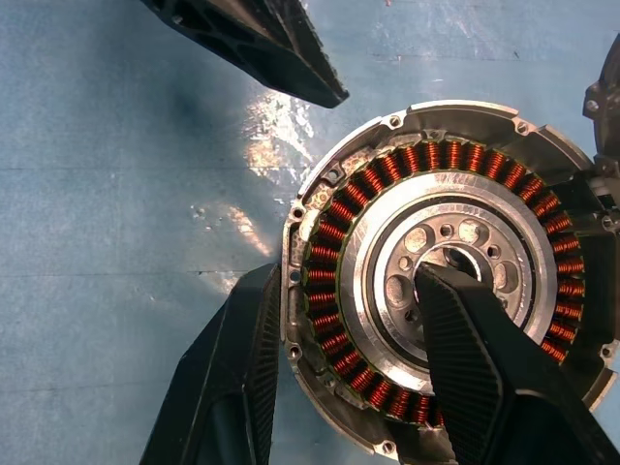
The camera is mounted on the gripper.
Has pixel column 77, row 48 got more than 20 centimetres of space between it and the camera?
no
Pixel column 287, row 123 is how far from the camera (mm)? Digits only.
142
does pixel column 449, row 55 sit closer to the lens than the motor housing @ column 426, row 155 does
no
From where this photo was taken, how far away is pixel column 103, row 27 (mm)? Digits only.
136
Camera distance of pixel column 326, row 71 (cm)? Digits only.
9.1
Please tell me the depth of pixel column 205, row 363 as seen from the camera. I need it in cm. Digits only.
6.4
